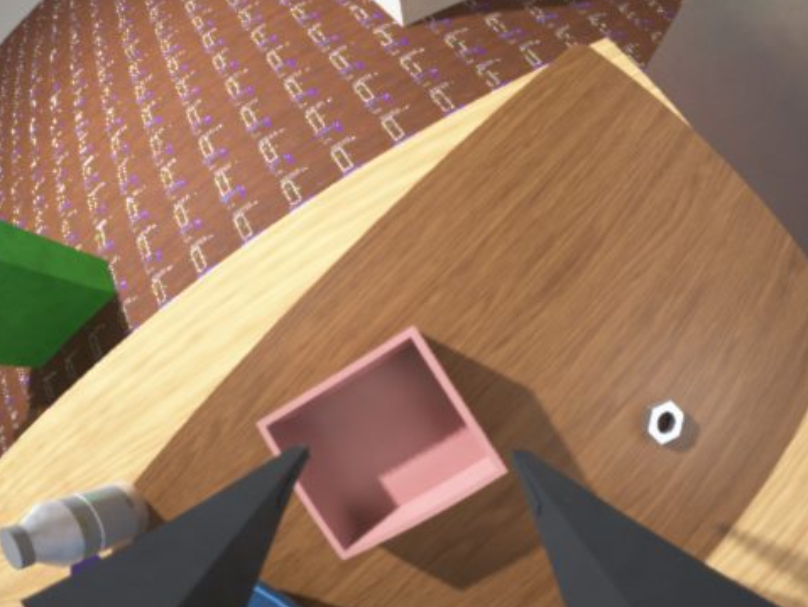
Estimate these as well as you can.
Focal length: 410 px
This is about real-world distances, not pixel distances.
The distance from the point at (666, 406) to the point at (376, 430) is 196 mm.
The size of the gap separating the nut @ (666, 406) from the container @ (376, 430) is 102 mm.
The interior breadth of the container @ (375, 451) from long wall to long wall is 89 mm.
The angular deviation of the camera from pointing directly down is 10 degrees.
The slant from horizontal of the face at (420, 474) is 0 degrees.
